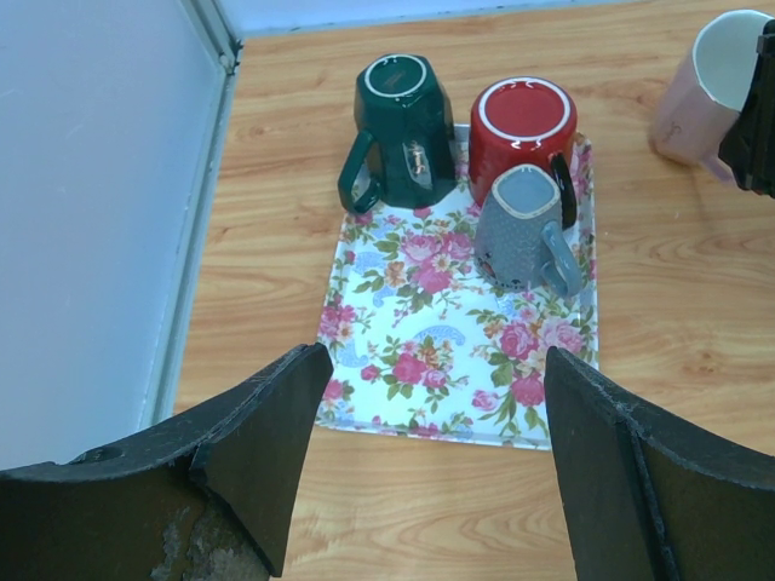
If the image were mirrored left-to-right, which side would the grey mug at (x=526, y=260) be on relative to the dark green mug at (x=397, y=172), right or left?

left

To keep the dark green mug at (x=397, y=172) from colliding with the red mug at (x=522, y=130), which sideways direction in the image should it not be moved, right or left?

right

Would the centre of the photo get closer to the red mug at (x=522, y=130) if the red mug at (x=522, y=130) were nudged slightly rightward?

no

If this image were a map with north pointing up, which of the red mug at (x=522, y=130) or the grey mug at (x=526, y=260) would lie further north?

the red mug

Poking the grey mug at (x=526, y=260) so it moves away from the image's vertical centre line: left or right side?

left

